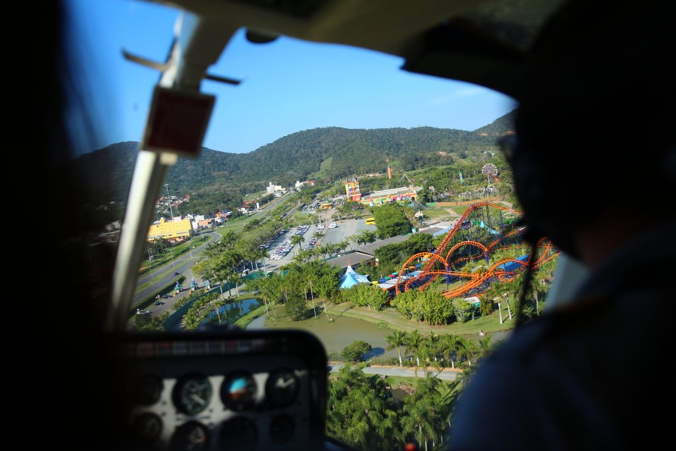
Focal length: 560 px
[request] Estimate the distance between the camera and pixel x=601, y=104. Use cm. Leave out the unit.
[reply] 83.8
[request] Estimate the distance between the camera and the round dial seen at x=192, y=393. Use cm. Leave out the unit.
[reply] 103.7
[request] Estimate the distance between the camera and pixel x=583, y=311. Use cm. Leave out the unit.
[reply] 82.3
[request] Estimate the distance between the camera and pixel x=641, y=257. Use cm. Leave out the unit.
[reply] 82.6
